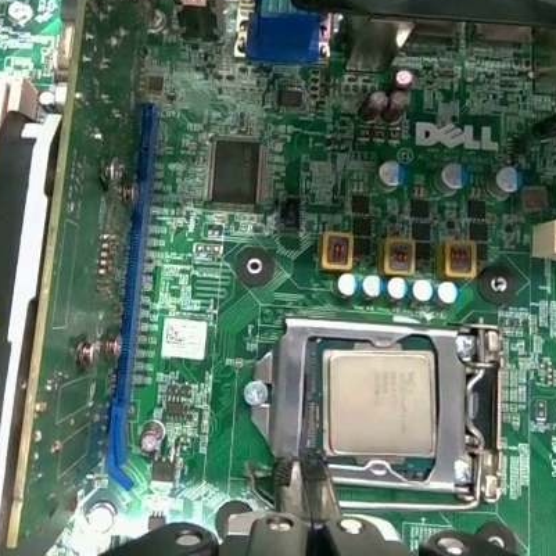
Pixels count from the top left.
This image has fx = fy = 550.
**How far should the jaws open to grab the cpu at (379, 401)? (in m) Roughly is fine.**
Around 0.03 metres.

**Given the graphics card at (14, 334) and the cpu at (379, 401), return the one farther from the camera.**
The cpu.

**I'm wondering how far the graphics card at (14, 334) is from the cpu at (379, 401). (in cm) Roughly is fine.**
Around 11 centimetres.

